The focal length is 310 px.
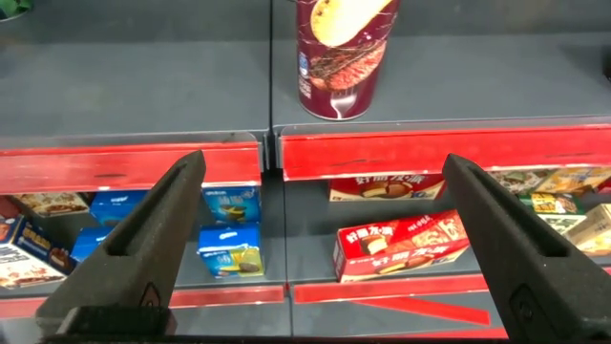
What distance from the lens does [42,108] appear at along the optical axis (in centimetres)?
27.2

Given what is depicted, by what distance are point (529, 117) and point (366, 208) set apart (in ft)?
1.33

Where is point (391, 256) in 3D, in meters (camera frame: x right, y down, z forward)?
(0.140, 0.135, 0.500)

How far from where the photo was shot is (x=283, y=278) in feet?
1.83

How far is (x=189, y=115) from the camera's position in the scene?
26.5 centimetres

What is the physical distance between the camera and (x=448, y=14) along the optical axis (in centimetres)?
34.4

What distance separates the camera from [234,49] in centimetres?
31.8

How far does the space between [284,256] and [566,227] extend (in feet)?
1.54

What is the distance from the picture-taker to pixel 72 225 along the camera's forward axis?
61.2cm

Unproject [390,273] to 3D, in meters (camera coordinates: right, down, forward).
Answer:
(0.155, 0.182, 0.559)

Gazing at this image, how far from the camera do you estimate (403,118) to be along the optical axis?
25.6 cm

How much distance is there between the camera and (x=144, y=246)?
77mm

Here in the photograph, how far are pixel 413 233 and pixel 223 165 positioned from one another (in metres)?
0.36

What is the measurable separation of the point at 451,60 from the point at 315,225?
15.86 inches

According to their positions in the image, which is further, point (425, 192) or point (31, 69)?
point (425, 192)

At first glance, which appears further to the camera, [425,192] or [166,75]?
[425,192]

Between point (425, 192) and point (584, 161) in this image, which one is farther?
point (425, 192)

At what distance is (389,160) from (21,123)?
31.1cm

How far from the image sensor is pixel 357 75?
8.86 inches

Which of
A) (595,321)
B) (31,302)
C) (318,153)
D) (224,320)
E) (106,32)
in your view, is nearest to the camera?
(595,321)

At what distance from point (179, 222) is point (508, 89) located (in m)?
0.30

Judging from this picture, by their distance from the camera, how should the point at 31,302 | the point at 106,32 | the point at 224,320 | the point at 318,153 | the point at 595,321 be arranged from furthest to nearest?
the point at 224,320 → the point at 31,302 → the point at 106,32 → the point at 318,153 → the point at 595,321

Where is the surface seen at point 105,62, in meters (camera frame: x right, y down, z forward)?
(-0.198, -0.109, 0.309)
